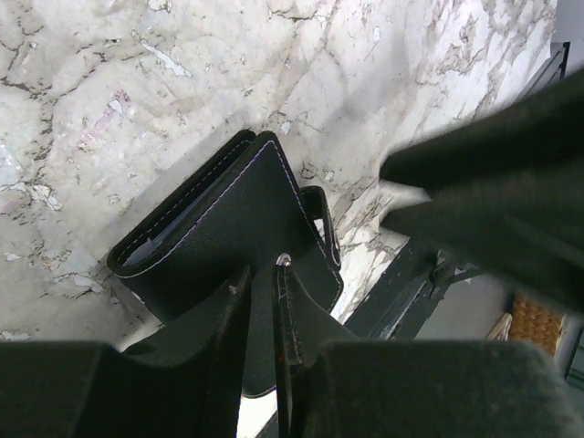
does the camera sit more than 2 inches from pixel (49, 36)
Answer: yes
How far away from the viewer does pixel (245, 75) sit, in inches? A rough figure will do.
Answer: 6 inches
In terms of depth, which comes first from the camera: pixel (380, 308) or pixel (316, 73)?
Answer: pixel (316, 73)
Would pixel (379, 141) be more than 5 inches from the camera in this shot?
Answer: yes
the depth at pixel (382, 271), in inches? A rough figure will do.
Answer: 12 inches
